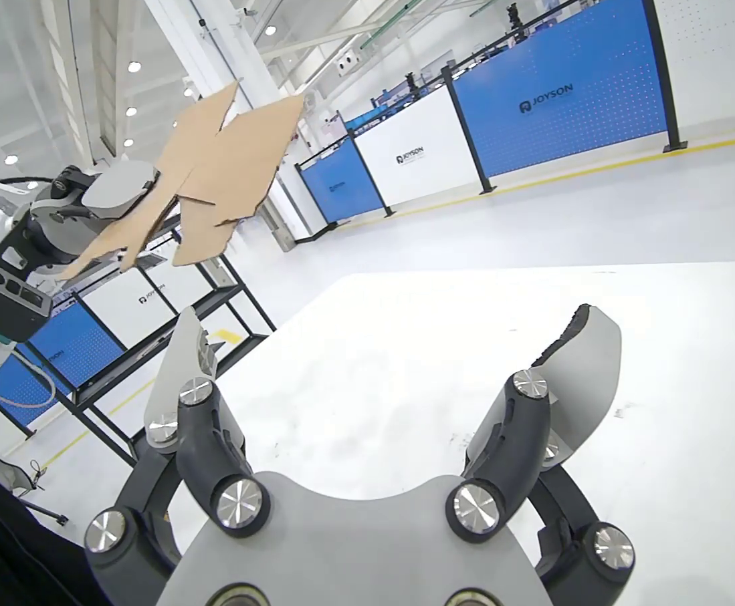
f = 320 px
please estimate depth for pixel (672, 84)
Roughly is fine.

184 centimeters.

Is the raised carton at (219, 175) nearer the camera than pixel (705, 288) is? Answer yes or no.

Yes.

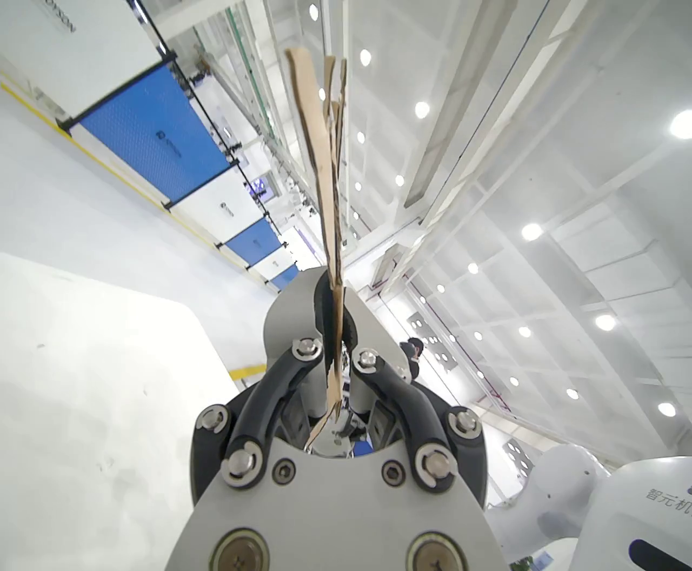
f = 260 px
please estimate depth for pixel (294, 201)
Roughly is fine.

675 centimeters.

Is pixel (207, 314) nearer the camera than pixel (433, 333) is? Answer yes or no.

Yes.

